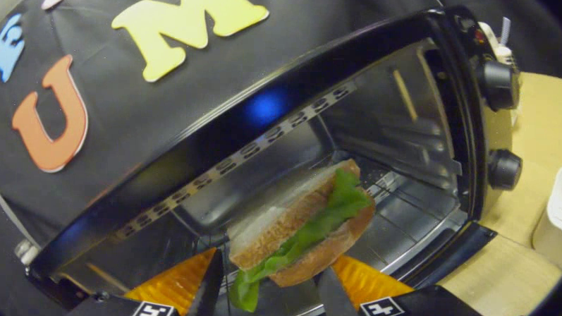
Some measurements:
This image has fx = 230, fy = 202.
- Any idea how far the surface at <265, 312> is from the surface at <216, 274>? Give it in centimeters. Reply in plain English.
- As the crow flies, the surface at <265, 312> to the surface at <216, 274> is 6.0 cm.
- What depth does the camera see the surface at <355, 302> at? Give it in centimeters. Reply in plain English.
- The surface at <355, 302> has a depth from the camera of 7.4 cm.
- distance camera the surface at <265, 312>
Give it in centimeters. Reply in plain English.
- The camera depth at the surface at <265, 312> is 13.1 cm.
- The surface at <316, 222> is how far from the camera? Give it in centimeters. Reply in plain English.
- The distance from the camera to the surface at <316, 222> is 11.4 cm.
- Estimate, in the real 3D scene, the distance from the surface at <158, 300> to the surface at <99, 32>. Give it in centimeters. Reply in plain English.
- distance from the surface at <158, 300> to the surface at <99, 32> is roughly 68.9 cm
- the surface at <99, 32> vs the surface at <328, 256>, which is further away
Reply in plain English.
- As for the surface at <99, 32> and the surface at <328, 256>, the farther away is the surface at <99, 32>.
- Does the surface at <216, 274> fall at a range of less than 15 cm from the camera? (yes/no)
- Yes
